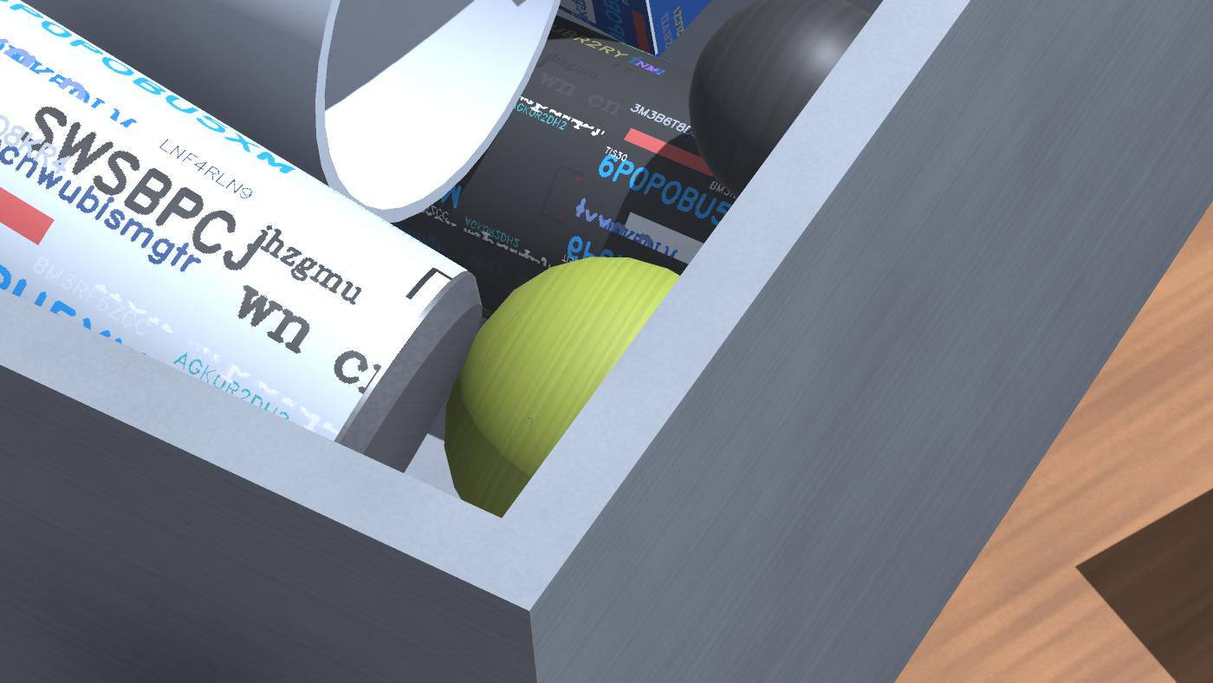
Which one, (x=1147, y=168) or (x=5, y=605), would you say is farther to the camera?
(x=1147, y=168)

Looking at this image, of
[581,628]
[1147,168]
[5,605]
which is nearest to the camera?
[581,628]

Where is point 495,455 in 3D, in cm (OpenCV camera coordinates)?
(-2.1, 2.1, 88.1)

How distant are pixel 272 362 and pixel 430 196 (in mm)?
93

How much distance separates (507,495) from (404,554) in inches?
5.53

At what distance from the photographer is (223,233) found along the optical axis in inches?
33.22

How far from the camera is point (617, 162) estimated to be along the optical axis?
0.929 meters

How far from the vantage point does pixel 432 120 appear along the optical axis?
934mm

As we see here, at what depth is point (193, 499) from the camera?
76.7 cm

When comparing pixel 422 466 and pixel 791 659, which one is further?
pixel 422 466

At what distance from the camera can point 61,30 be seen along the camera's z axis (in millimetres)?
871

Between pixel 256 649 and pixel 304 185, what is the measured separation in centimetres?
10.5

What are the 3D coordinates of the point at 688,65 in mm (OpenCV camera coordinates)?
(18, -59, 1024)

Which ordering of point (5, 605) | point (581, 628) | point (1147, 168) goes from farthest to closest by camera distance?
1. point (1147, 168)
2. point (5, 605)
3. point (581, 628)

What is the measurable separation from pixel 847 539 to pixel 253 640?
0.126 metres

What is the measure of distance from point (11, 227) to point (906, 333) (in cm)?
15.9

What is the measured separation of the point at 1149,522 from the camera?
0.947 metres

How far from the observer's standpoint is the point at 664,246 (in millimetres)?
923

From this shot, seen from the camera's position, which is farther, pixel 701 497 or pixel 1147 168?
pixel 1147 168

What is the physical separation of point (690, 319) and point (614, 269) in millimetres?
125

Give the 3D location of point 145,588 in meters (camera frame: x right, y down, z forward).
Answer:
(-0.077, 0.041, 0.799)

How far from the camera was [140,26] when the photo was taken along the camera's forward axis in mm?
889

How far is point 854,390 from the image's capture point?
0.834m
